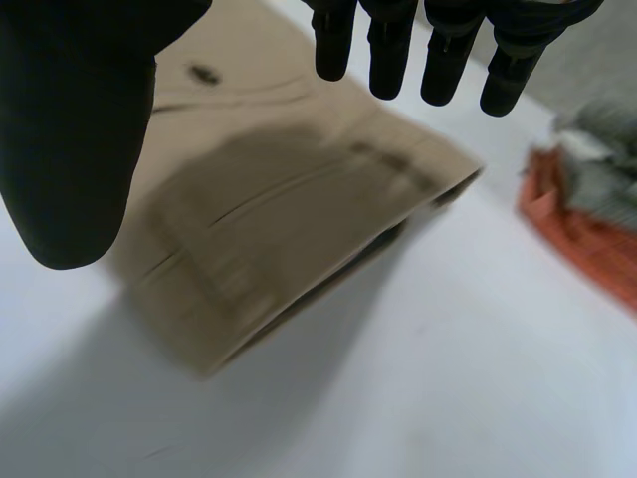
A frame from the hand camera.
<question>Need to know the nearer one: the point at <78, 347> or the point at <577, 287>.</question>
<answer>the point at <78, 347></answer>
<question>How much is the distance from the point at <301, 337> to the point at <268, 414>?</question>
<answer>38 mm</answer>
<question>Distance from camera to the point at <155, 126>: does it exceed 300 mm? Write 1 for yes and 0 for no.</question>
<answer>0</answer>
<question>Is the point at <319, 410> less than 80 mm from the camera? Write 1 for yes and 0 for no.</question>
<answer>0</answer>
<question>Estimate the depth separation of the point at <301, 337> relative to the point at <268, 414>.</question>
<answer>27 mm</answer>
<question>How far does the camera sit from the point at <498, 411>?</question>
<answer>195 mm</answer>
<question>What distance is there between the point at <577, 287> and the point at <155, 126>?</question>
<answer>324 mm</answer>
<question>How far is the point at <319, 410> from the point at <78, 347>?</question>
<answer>94 mm</answer>
